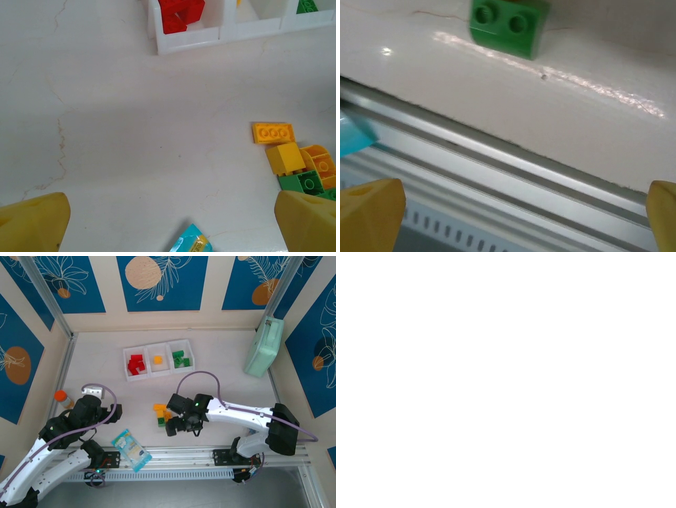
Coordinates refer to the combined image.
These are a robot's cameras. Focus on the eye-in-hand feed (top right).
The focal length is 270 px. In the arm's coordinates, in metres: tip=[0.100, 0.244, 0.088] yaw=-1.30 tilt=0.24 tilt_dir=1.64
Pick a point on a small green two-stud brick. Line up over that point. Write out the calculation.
Small green two-stud brick: at (509, 24)
Going straight down, the gripper lands at: (555, 103)
Offset right in the picture ≈ -0.018 m
Offset up in the picture ≈ 0.051 m
Picture right, in the arm's axes = (cos(yaw), sin(yaw)) = (cos(-1.30), sin(-1.30)) = (0.267, -0.964)
Picture up, in the arm's axes = (-sin(yaw), cos(yaw)) = (0.964, 0.267)
Move = offset right * picture right + offset up * picture up = -0.018 * (0.267, -0.964) + 0.051 * (0.964, 0.267) = (0.044, 0.031) m
Goal = tip + move = (0.100, 0.244) + (0.044, 0.031) = (0.144, 0.275) m
Length of the move = sqrt(0.044^2 + 0.031^2) = 0.054 m
Lined up before the move (within 0.02 m)? 0.054 >= 0.02, so no
